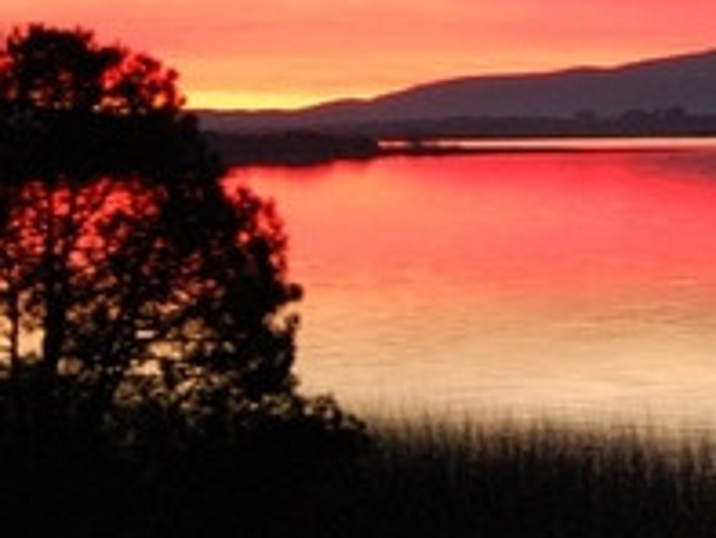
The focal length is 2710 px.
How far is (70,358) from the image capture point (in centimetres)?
3436

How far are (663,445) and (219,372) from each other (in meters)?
12.3

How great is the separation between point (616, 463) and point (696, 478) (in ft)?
4.00

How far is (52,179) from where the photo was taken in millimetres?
34813

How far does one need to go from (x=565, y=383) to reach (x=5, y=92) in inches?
1051

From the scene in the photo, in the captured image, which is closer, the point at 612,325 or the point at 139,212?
the point at 139,212

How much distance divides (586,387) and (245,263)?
2474cm

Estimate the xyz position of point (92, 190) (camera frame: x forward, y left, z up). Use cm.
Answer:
(3503, 339, 100)

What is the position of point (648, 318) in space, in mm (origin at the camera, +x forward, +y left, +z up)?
(76963, -8279, -1402)

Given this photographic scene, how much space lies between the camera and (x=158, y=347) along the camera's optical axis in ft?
118

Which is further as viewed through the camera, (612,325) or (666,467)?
(612,325)

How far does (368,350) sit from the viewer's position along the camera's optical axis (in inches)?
2654

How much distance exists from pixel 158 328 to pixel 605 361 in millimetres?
30941

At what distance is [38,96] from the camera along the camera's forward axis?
35.0 meters

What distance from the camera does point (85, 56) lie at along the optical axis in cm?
3521

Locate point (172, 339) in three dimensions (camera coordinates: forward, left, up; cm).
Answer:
(3502, 237, -91)

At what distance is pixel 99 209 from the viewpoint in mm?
35125

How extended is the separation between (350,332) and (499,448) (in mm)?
31374

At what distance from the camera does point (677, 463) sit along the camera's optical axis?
4072 centimetres

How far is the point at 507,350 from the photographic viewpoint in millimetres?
67310
